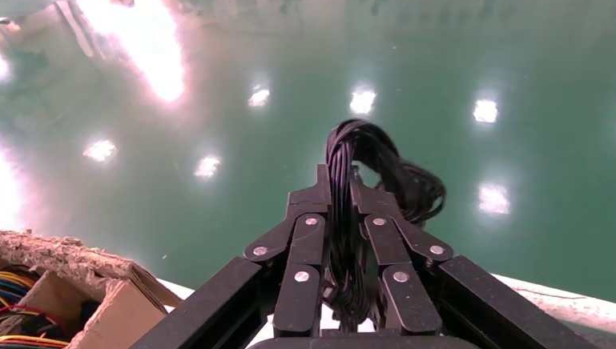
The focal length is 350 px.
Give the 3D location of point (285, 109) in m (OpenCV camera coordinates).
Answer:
(-0.030, -0.087, 0.468)

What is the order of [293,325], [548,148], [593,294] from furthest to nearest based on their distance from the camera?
[548,148] → [593,294] → [293,325]

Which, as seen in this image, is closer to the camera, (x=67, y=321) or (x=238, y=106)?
(x=67, y=321)

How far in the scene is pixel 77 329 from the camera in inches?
12.77

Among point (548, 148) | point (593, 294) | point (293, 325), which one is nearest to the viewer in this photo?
point (293, 325)

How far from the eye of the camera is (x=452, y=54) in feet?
1.72

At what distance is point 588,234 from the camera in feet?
0.95

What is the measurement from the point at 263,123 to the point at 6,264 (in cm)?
29.9

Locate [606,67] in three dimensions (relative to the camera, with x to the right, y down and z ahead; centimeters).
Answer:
(40.7, -14.6, 46.3)

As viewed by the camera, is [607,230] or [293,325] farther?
[607,230]

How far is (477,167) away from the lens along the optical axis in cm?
35.7

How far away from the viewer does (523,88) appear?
44.6cm

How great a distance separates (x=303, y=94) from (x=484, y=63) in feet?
0.87

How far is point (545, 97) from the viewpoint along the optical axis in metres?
0.43

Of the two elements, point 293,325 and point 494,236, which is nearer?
point 293,325

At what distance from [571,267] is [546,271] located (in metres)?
0.02

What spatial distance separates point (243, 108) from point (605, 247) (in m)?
0.42

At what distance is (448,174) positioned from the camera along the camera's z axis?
0.35 metres

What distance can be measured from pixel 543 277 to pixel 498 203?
0.08m

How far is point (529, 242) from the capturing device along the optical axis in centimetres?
29.2

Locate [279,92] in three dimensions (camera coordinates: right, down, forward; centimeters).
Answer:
(-4.0, -11.7, 49.7)

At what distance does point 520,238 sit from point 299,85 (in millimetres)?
340

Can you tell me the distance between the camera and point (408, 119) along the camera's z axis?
424 millimetres
